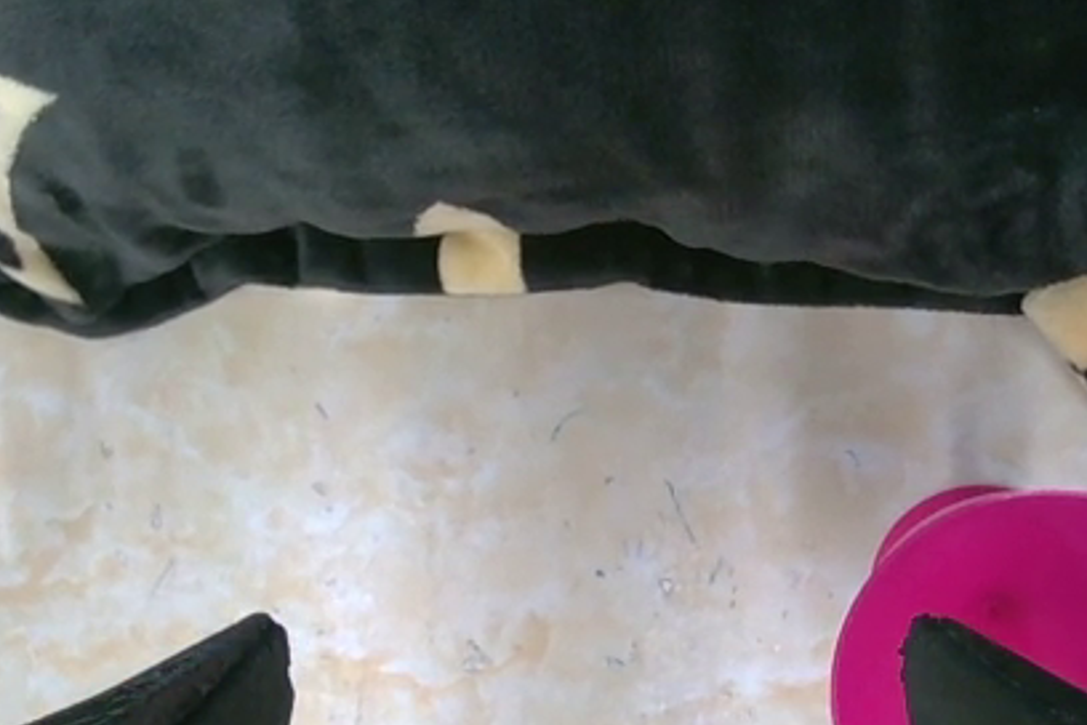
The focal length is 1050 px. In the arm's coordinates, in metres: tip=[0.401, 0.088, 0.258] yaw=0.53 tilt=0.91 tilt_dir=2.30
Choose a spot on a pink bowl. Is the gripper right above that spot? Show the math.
Pink bowl: at (1083, 585)
Going straight down, the gripper lands at: (768, 561)
Error right in the image ≈ 0.078 m
Error up in the image ≈ 0.004 m
Image right, in the arm's axes = (cos(yaw), sin(yaw)) = (cos(0.53), sin(0.53)) = (0.863, 0.506)
Image up, in the arm's axes = (-sin(yaw), cos(yaw)) = (-0.506, 0.863)
Move = error right × image right + error up × image up = 0.078 × (0.863, 0.506) + 0.004 × (-0.506, 0.863) = (0.065, 0.043) m
Goal = tip + move = (0.401, 0.088) + (0.065, 0.043) = (0.466, 0.131) m
Distance to move = √(0.065² + 0.043²) = 0.078 m
Lined up (within 0.02 m)? 0.078 ≥ 0.02, so no
